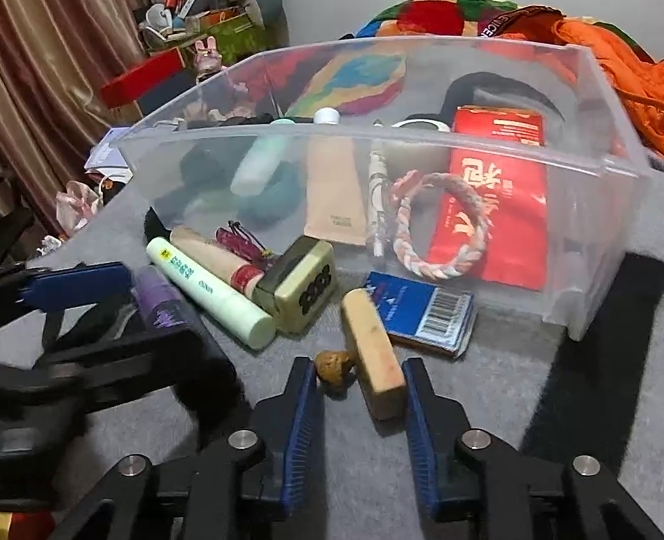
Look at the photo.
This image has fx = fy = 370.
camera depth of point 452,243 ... 13 centimeters.
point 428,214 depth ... 12 centimeters.
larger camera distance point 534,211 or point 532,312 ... Point 532,312.
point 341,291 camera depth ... 16 centimeters.
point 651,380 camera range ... 10 centimeters.
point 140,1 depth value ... 148 centimeters.
